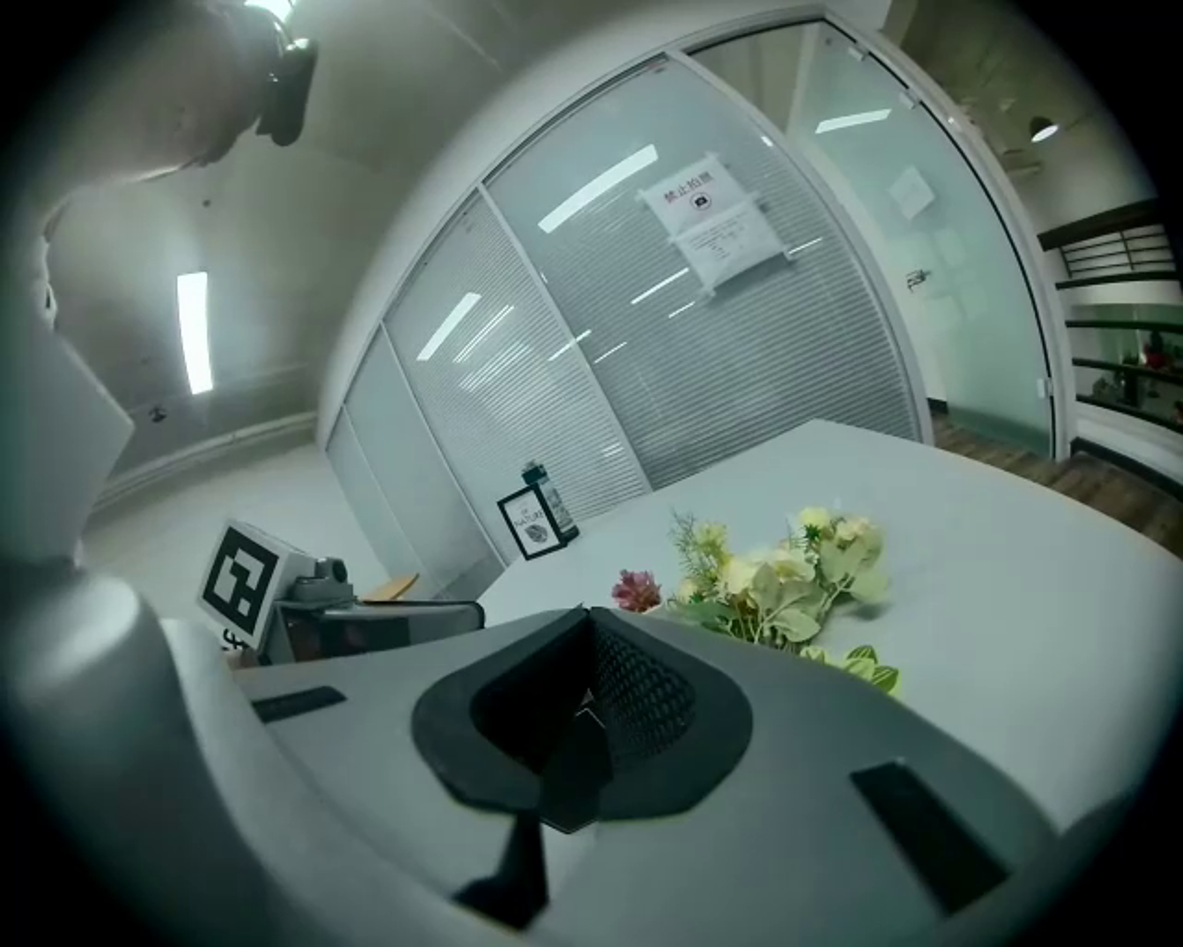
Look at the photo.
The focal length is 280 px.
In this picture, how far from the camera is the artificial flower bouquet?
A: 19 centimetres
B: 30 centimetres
A
